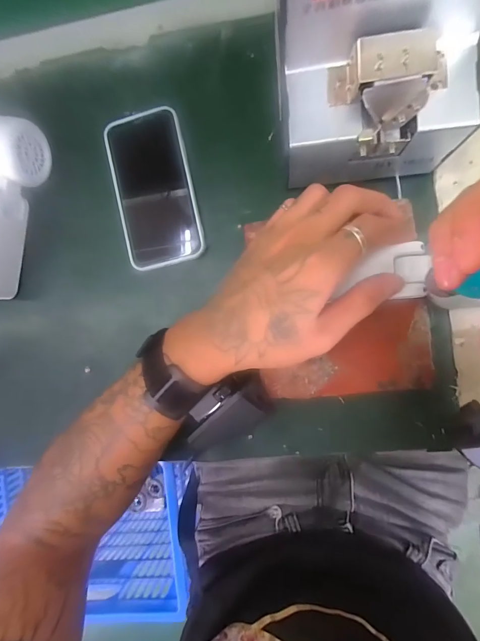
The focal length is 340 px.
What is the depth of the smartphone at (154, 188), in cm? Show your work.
Opposite edges: (137, 113), (171, 264)
True span across the view ≈ 14.7 cm
Span in pixels = √((171 − 137)² + (264 − 113)²) = 155 px
Distance from the camera = focal length × true span ÷ span in pixels = 340 × 14.7 ÷ 155 = 32.2 cm
